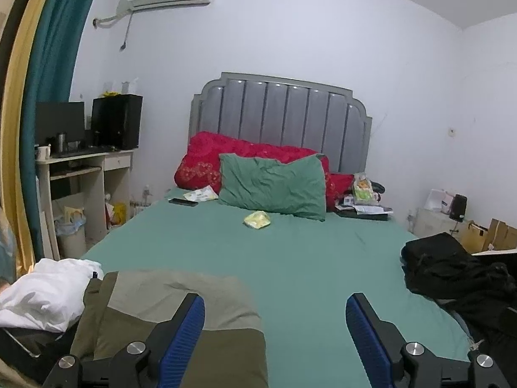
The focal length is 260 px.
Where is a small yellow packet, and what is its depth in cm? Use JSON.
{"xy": [257, 220], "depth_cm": 114.1}
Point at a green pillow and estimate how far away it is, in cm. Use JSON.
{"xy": [274, 187], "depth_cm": 135.8}
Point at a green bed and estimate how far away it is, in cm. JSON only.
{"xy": [312, 264], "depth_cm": 85.5}
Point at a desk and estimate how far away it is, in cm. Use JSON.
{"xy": [81, 180], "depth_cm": 146.3}
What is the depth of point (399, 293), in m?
0.715
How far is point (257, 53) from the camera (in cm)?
165.8
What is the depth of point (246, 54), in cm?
165.7
